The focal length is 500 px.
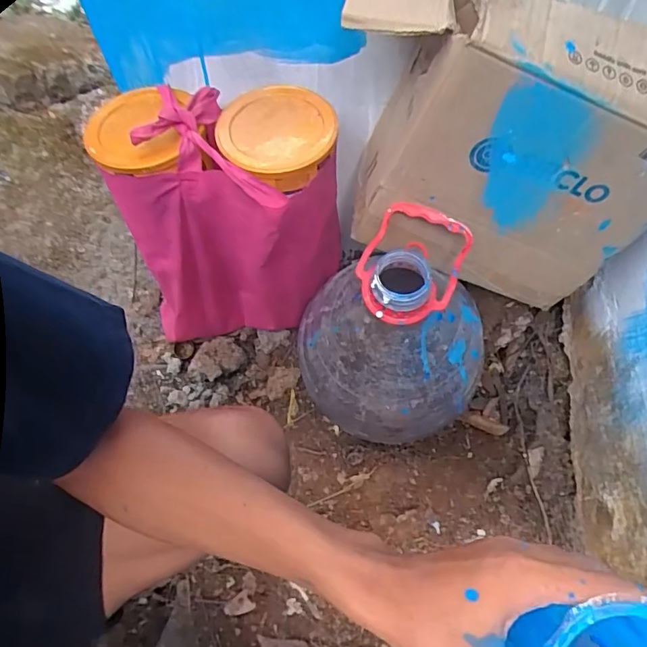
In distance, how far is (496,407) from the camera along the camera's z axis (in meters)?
0.759

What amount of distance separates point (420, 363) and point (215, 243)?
0.291m

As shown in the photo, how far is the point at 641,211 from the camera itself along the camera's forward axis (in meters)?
0.497

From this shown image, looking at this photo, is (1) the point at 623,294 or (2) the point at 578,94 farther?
(1) the point at 623,294

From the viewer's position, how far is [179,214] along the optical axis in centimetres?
57.7

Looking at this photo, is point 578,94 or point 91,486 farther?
point 578,94

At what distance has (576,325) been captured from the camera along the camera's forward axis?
0.710 metres

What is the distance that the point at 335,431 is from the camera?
2.362 ft

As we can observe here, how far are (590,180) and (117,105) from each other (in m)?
0.506

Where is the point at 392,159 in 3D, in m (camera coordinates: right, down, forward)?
(0.073, -0.173, 0.529)

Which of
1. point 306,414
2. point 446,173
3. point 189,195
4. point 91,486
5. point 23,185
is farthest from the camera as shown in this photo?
point 23,185

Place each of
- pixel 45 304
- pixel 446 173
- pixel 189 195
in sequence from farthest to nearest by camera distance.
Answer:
1. pixel 189 195
2. pixel 446 173
3. pixel 45 304

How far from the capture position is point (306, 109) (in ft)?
1.816

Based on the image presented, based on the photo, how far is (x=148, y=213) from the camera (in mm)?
574

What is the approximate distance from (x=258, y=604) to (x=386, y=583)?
1.296 ft

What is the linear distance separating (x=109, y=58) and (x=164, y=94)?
147 millimetres

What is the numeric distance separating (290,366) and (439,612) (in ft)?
1.695

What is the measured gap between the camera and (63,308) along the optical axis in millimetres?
298

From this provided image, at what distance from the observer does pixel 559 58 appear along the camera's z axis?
16.30 inches

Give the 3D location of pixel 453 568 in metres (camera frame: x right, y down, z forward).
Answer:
(0.072, 0.135, 0.277)

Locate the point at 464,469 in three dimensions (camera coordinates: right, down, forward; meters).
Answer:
(0.192, 0.199, 0.681)

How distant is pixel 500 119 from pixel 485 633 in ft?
1.290

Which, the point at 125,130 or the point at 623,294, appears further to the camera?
the point at 623,294
